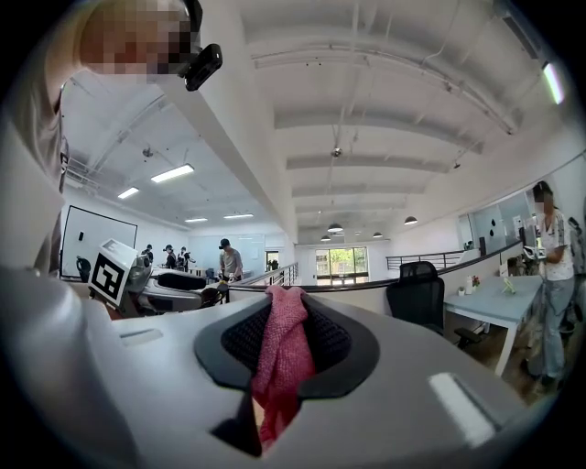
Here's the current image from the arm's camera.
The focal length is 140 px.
**Which is more close to camera, pixel column 346, row 144 or pixel column 325, row 210?**
Pixel column 346, row 144

**Give the depth of pixel column 303, row 121 relative to the camera.**
Roughly 212 centimeters

**Who is nearer to the camera, pixel column 303, row 139 or pixel column 214, row 266?**
Pixel column 303, row 139

**distance camera pixel column 341, row 246**
Roughly 647 centimeters

**Check whether the distance from the camera to pixel column 339, row 201 is below 400 centimeters.**
No

**Find the distance between pixel column 214, row 266 and pixel column 303, row 121.**
Roughly 620 centimeters

